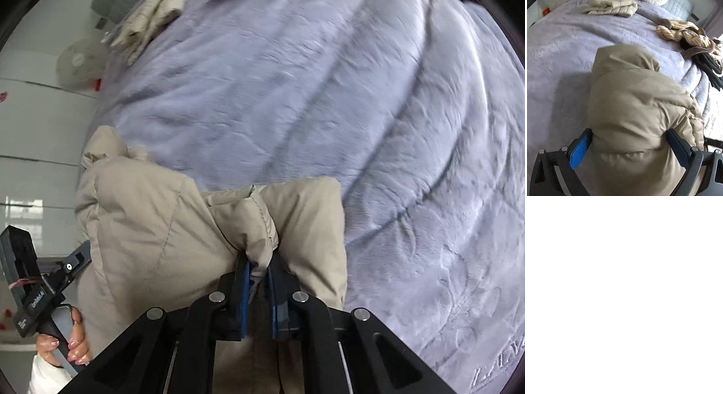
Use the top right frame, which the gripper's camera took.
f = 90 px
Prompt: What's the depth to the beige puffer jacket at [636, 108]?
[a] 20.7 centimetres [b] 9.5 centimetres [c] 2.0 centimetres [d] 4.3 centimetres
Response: b

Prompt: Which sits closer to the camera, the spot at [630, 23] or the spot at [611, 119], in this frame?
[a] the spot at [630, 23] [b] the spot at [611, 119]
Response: b

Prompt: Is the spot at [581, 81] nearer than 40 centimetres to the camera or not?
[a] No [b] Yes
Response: b

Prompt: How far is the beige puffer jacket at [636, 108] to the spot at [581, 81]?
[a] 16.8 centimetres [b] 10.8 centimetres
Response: a

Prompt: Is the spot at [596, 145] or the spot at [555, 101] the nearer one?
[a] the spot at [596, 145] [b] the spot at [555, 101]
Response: a

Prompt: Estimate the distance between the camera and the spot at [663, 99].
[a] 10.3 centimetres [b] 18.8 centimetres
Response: a

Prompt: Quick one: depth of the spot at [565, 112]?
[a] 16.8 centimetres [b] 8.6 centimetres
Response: a

